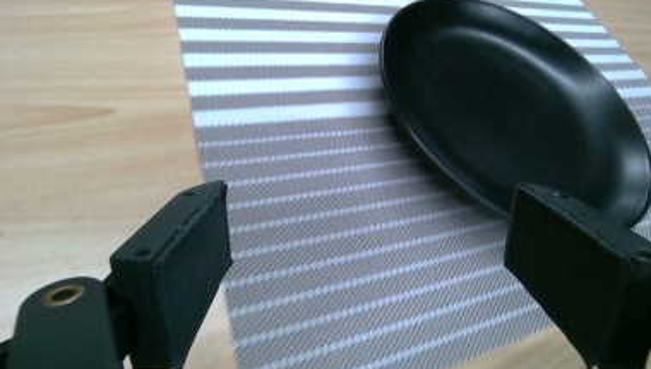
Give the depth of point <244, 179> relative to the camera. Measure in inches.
The depth is 7.8 inches.

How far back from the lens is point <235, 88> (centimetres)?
It's roughly 22.6 centimetres from the lens.

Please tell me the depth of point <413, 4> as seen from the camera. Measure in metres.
It's 0.269 metres away.

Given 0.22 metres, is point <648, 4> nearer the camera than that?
No

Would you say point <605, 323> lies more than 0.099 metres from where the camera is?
No

